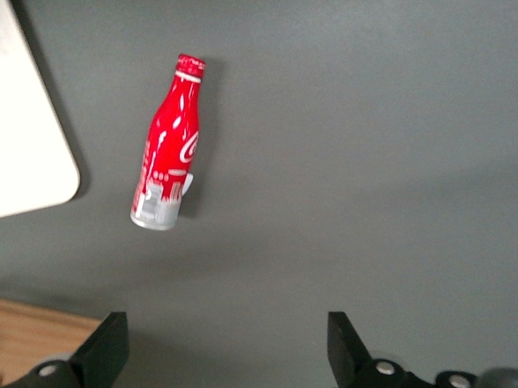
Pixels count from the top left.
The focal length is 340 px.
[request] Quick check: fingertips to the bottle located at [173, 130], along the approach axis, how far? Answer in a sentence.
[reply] In the pointing direction, the distance still to close between the jaws and the bottle located at [173, 130] is 20.0 cm.
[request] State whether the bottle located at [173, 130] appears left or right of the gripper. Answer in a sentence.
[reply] Relative to the gripper, the bottle located at [173, 130] is on the left.
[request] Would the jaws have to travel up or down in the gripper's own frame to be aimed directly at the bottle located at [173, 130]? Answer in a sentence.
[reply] To aim directly at the bottle located at [173, 130], the end effector must shift, in its own frame, up.
